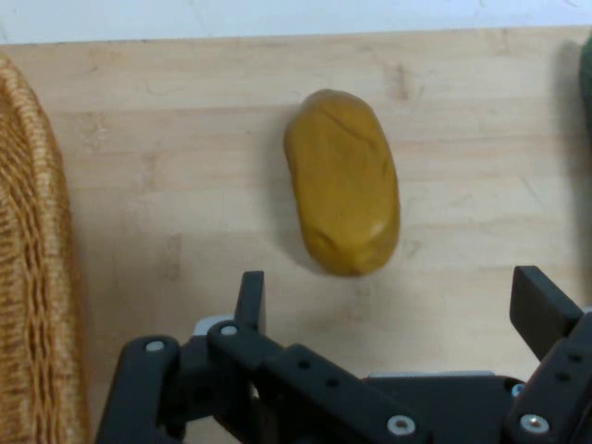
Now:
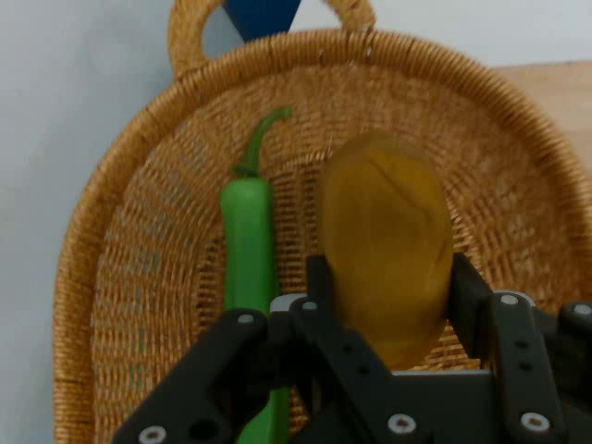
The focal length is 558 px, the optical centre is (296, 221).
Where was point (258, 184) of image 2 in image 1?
out of view
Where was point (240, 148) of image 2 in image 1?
out of view
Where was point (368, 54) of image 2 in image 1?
out of view
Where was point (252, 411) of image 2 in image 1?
on the gripper
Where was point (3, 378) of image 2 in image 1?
out of view
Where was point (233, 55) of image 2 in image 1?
out of view
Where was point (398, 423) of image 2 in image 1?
on the gripper
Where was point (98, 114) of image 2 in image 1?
out of view
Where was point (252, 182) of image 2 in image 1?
out of view
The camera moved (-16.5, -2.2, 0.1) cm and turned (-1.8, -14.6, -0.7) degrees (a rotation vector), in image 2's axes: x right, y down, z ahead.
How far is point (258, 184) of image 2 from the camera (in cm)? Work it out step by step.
Match in image 1: out of view, so can't triangulate
Estimated depth: about 32.9 cm
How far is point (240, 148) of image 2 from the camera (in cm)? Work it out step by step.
Match in image 1: out of view, so can't triangulate
Estimated depth: about 34.7 cm
